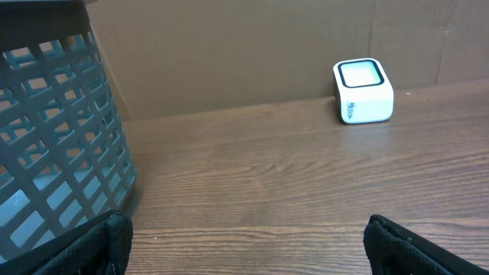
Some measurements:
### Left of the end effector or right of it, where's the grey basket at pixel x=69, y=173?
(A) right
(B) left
B

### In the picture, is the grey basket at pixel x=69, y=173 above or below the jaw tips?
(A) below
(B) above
B

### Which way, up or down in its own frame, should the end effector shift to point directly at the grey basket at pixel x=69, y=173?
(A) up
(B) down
B

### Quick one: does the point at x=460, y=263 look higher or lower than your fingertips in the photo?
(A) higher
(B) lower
B

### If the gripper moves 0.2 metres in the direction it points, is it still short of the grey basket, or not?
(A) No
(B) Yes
A

